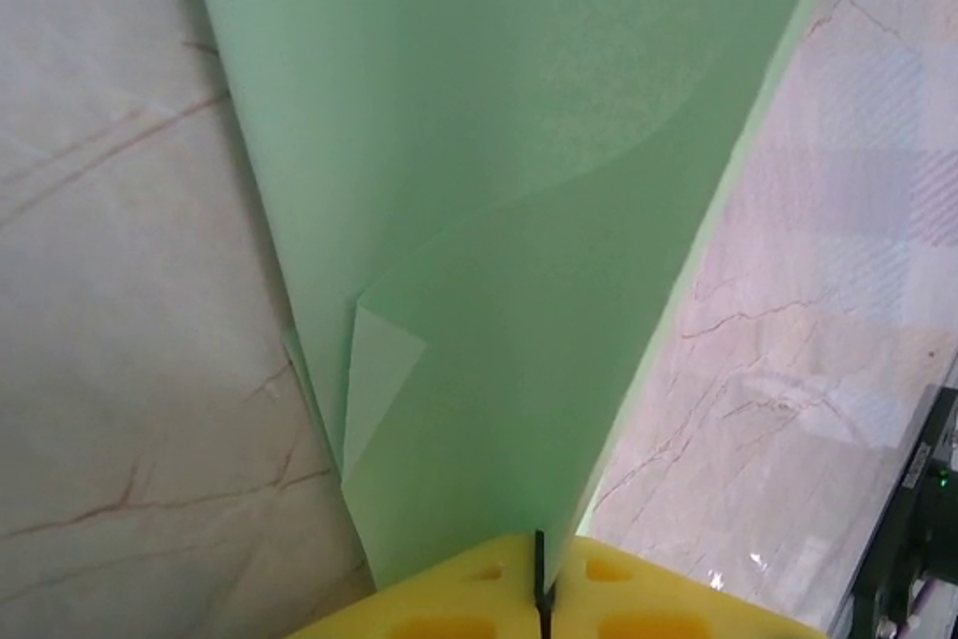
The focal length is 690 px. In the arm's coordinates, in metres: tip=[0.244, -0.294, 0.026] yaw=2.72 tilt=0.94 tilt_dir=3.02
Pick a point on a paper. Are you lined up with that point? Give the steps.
Paper: at (514, 153)
Spot straight below the gripper: (489, 549)
Offset right in the picture ≈ -0.011 m, after correcting for the viewing angle (in raw pixels, the point is right of the landing spot)
Offset up in the picture ≈ 0.056 m
Picture right, in the arm's axes = (cos(yaw), sin(yaw)) = (cos(2.72), sin(2.72)) = (-0.912, 0.409)
Picture up, in the arm's axes = (-sin(yaw), cos(yaw)) = (-0.409, -0.912)
Move = offset right × picture right + offset up × picture up = -0.011 × (-0.912, 0.409) + 0.056 × (-0.409, -0.912) = (-0.013, -0.056) m
Target = tip + move = (0.244, -0.294) + (-0.013, -0.056) = (0.231, -0.350) m
Length of the move = √((-0.013)² + (-0.056)²) = 0.057 m
Lined up (within 0.02 m)? 0.057 ≥ 0.02, so no
